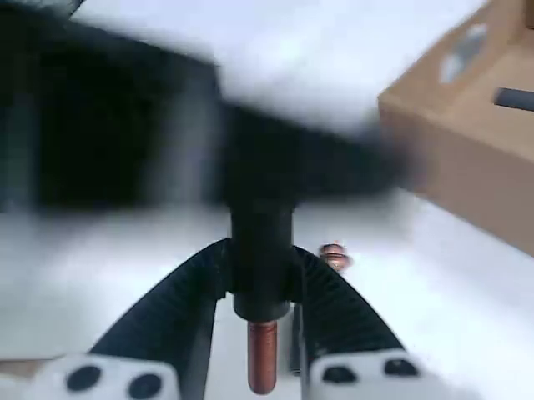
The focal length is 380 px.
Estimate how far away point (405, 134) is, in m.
0.206
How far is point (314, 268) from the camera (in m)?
0.125
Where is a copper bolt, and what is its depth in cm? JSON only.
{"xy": [262, 332], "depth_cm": 13.7}
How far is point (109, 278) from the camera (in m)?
0.255
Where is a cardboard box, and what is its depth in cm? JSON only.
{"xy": [473, 142], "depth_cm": 17.5}
